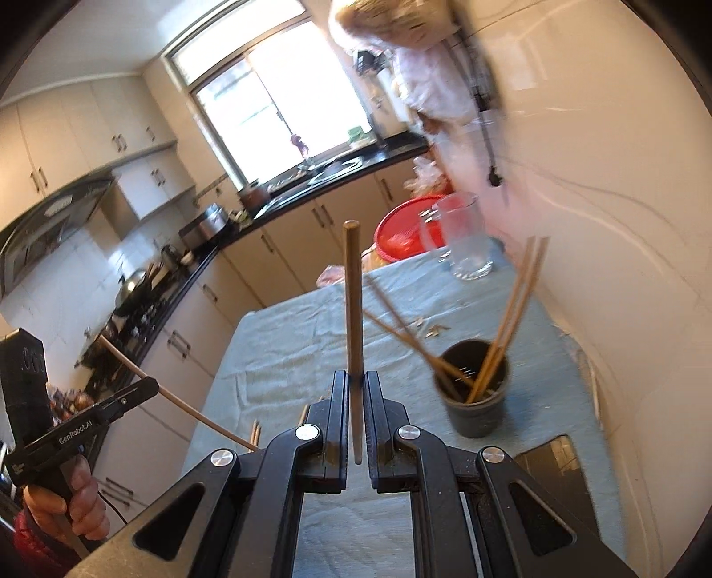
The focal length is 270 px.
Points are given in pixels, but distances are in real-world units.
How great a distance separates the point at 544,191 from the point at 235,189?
210.5 cm

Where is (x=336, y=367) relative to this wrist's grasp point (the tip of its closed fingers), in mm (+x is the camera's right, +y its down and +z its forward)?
(-24, 68, 344)

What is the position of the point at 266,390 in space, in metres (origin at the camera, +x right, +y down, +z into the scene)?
(-0.162, 0.162, 0.499)

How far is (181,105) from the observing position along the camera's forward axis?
4.585 ft

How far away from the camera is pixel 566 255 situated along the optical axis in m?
0.393

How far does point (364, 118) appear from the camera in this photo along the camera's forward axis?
1.618 meters

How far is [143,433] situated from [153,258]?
136.9 cm

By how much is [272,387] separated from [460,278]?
0.421 meters

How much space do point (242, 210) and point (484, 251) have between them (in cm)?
196.8

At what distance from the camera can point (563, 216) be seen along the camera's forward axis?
0.356 m

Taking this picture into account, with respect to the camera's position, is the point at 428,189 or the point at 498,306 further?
the point at 428,189

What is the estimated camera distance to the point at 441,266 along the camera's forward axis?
553mm

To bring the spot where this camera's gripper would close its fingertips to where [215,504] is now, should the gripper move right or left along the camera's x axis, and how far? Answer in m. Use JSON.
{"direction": "left", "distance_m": 0.032}

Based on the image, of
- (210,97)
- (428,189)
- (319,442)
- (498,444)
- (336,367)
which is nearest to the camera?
(319,442)

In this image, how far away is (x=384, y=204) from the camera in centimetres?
144.3

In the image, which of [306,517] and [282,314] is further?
[282,314]

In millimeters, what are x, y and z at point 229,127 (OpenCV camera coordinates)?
(-960, -1442, 1678)

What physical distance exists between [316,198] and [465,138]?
94.8 centimetres

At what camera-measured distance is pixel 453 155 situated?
88.9 centimetres

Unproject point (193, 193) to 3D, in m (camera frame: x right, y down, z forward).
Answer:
(-1.325, -0.966, 1.891)

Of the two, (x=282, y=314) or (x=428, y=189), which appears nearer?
(x=282, y=314)

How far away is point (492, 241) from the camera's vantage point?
21.53 inches

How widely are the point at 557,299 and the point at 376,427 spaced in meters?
0.618

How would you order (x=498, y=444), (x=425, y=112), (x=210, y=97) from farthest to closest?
1. (x=210, y=97)
2. (x=425, y=112)
3. (x=498, y=444)

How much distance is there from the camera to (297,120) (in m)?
1.651

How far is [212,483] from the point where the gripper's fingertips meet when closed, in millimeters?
86

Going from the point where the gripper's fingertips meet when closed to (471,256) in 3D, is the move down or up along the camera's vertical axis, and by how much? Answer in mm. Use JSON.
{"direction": "up", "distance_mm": 131}
